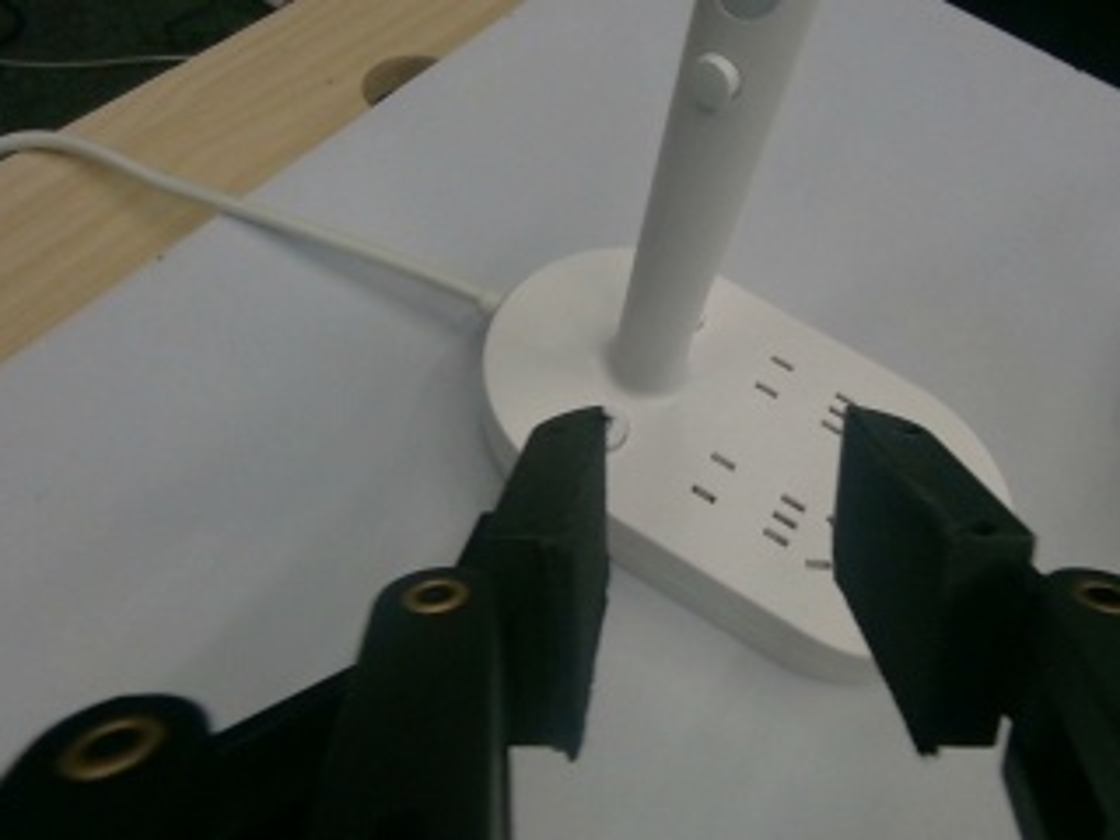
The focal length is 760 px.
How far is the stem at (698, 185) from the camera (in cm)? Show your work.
True span ~ 2.1 cm
Opposite edges: (656, 170), (744, 202)
Apparent span = sqrt((744 - 656)**2 + (202 - 170)**2) = 94 px
Depth = focal length * true span / apparent span = 760 * 2.1 / 94 = 17.0 cm
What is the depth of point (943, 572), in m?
0.074
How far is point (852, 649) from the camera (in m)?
0.207
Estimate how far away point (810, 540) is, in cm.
22.1
